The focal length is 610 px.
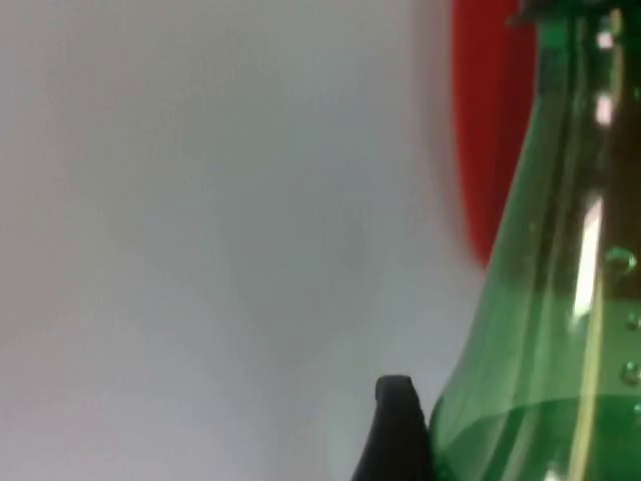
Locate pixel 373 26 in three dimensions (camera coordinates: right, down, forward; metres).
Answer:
(0.021, -0.096, 0.263)

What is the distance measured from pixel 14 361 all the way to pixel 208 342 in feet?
0.239

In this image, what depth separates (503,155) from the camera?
260mm

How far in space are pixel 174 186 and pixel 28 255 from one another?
0.061 metres

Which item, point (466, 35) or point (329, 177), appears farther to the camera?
point (329, 177)

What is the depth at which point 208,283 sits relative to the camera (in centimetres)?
24.9

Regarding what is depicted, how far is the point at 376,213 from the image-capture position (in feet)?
0.851

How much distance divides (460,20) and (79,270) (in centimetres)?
17.5

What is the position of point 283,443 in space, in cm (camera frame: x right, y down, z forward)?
(-1.6, 7.7, 24.8)

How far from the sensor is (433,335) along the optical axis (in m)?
0.260

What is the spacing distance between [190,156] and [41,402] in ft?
0.364

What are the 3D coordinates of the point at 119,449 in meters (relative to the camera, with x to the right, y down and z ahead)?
(-0.079, 0.076, 0.239)

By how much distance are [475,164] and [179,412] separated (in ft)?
0.498

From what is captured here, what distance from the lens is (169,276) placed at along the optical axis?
24.7 cm

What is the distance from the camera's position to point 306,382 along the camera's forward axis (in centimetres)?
25.1

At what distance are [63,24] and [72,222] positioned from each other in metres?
0.079

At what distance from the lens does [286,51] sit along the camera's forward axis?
258mm

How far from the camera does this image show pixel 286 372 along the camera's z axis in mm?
250

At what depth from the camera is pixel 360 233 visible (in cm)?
25.8
